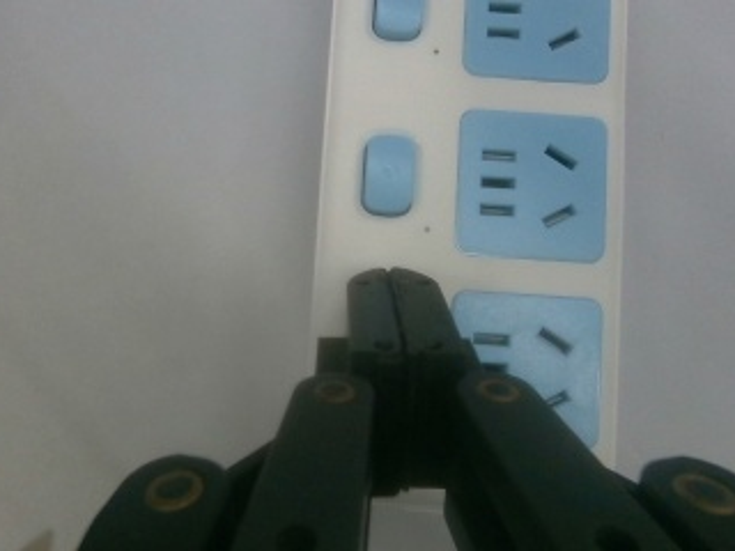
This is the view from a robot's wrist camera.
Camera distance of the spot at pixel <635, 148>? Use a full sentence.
The camera sees the spot at pixel <635, 148> at a depth of 15.0 cm.
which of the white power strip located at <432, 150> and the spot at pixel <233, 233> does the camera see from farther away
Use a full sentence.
For the white power strip located at <432, 150> versus the spot at pixel <233, 233>, the deeper object is the spot at pixel <233, 233>.
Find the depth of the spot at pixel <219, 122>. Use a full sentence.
The spot at pixel <219, 122> sits 14.5 cm from the camera.
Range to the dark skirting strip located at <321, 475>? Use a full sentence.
I don't see a dark skirting strip.
